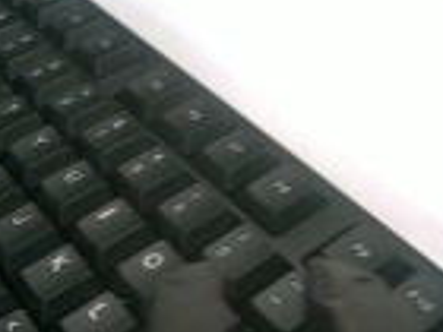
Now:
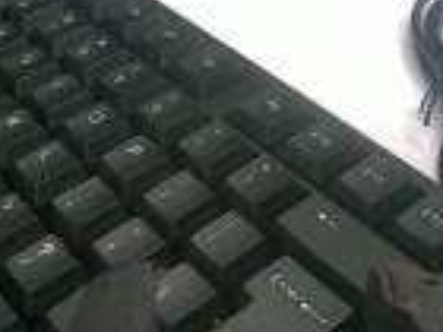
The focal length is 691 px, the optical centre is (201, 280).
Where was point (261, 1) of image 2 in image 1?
[329, 84]
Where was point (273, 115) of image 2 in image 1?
[362, 265]
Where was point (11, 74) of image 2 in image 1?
[54, 196]
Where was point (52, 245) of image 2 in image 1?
out of view
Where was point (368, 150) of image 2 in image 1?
out of view
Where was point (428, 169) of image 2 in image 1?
out of view
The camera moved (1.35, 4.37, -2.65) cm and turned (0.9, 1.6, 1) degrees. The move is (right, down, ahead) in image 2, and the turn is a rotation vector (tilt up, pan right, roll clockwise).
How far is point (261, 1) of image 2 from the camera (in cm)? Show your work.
Match in image 1: (329, 84)
Lens distortion: small
Corrected for the turn = (329, 84) rotated by (-0.9, -1.6, -1) degrees = (305, 95)
Disparity in y = 95 - 1 = 94 px
Pixels from centre = 95 - 280 = -185 px
Depth = (focal length * move down - pixels from centre * move ahead) / disparity = (691 * 4.37 - (-185) * (-2.65)) / 94 = (3019.67 - 490.25) / 94 = 2529.42 / 94 = 26.9 cm
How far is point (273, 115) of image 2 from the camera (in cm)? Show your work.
Match in image 1: (362, 265)
Lens distortion: small
Corrected for the turn = (362, 265) rotated by (-0.9, -1.6, -1) degrees = (342, 273)
Disparity in y = 273 - 115 = 158 px
Pixels from centre = 273 - 280 = -7 px
Depth = (focal length * move down - pixels from centre * move ahead) / disparity = (691 * 4.37 - (-7) * (-2.65)) / 158 = (3019.67 - 18.55) / 158 = 3001.12 / 158 = 19.0 cm
